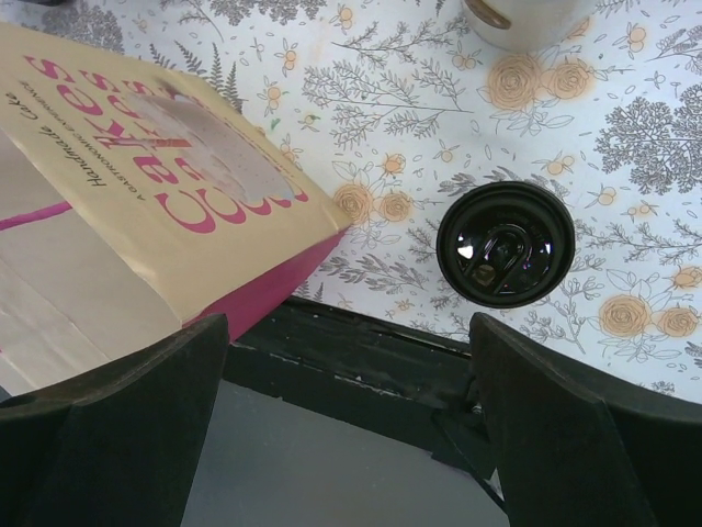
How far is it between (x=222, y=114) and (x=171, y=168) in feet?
0.51

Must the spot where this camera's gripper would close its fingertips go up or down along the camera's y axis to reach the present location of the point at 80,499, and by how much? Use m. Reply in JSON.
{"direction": "down", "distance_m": 0.019}

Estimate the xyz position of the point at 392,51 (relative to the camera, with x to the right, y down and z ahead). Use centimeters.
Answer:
(3.5, -18.6, 36.7)

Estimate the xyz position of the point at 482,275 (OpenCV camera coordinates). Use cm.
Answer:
(8.9, 0.5, 29.3)

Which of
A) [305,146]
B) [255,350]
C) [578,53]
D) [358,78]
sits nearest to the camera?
[578,53]

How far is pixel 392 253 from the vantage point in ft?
1.36

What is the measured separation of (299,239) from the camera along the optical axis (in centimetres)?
29.6

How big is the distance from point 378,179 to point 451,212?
12.1 cm

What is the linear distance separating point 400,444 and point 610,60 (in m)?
0.41

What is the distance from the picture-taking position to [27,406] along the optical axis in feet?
0.23

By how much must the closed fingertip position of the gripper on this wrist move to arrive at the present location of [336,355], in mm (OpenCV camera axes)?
(-15, 75, 318)

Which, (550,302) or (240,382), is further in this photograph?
(240,382)

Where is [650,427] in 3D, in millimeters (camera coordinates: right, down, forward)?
(41, 22, 59)

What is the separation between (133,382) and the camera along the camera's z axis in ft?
0.28

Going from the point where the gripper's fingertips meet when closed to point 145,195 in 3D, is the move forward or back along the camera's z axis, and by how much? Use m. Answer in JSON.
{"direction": "forward", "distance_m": 0.055}

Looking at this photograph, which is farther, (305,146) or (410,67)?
(305,146)

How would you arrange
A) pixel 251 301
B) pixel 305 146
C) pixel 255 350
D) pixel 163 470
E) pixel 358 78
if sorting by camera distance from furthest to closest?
1. pixel 255 350
2. pixel 305 146
3. pixel 358 78
4. pixel 251 301
5. pixel 163 470

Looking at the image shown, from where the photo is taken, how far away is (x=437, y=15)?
1.148 ft

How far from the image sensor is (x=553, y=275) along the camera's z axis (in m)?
0.28

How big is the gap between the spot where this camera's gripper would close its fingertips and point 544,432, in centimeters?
7.4

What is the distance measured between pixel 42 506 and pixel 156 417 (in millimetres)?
31

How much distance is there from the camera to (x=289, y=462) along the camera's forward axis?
20.73 inches

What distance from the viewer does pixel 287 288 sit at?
0.34 meters

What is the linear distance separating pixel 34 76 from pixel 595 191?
384 millimetres

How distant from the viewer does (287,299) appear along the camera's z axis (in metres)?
0.47

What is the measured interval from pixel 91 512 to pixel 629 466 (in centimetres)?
8.8

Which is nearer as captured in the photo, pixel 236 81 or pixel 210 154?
pixel 210 154
